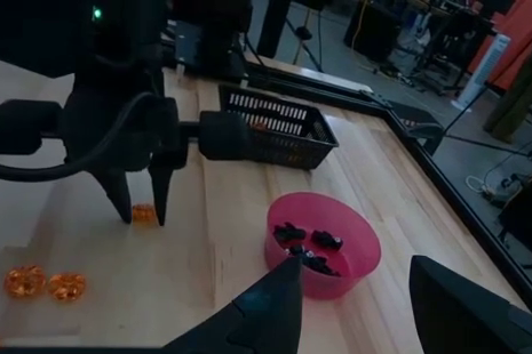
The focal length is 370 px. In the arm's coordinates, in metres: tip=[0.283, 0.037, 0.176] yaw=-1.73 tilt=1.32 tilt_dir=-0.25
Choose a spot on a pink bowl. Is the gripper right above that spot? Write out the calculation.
Pink bowl: pixel (311, 210)
Going straight down, the gripper lands: below the picture
Offset right in the picture ≈ 0.039 m
Offset up in the picture ≈ 0.253 m
Picture right, in the arm's axes = (cos(yaw), sin(yaw)) = (cos(-1.73), sin(-1.73)) = (-0.159, -0.987)
Picture up, in the arm's axes = (-sin(yaw), cos(yaw)) = (0.987, -0.159)
Move = offset right * picture right + offset up * picture up = 0.039 * (-0.159, -0.987) + 0.253 * (0.987, -0.159) = (0.244, -0.079) m
New position = tip + move = (0.283, 0.037) + (0.244, -0.079) = (0.527, -0.042) m
Distance to move = sqrt(0.244^2 + (-0.079)^2) = 0.256 m
Lined up (within 0.02 m)? 0.256 >= 0.02, so no
